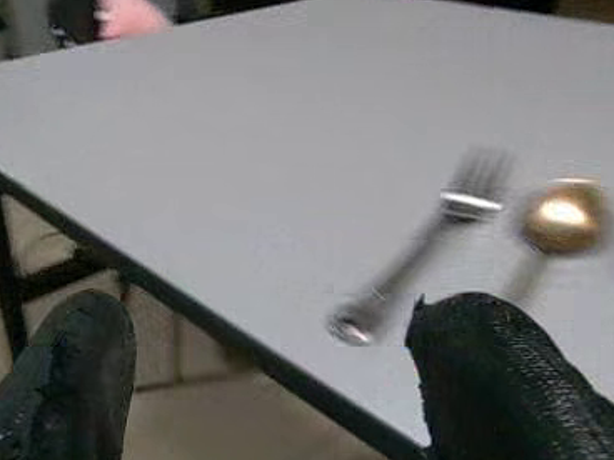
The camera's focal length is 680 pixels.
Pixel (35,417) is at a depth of 6.4 cm.
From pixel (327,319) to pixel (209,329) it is 5.4 cm.
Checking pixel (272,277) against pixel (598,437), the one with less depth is pixel (598,437).
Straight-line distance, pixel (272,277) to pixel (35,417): 27.1 cm.
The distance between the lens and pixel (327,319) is 30.7 cm.
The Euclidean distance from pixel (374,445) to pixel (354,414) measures 1.4 cm.
